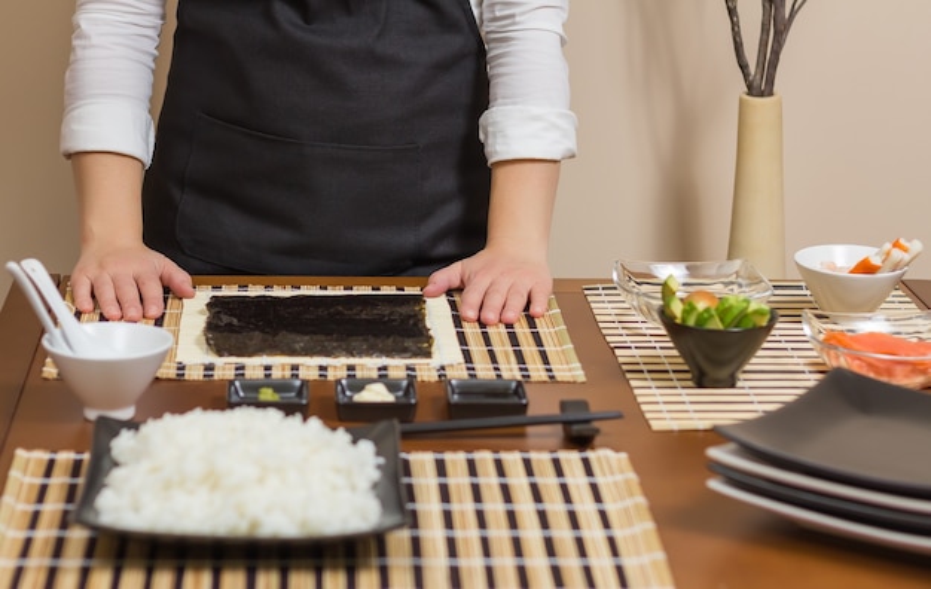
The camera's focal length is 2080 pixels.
Measured end to end, the bamboo sushi rolling mat seen at (x=476, y=344) is approximately 0.4 metres.
The true length of the black square plate of rice seen at (x=363, y=432), not its pixel size, is 0.2 metres.
The black square plate of rice seen at (x=363, y=432) sits 1.5 metres from the camera.
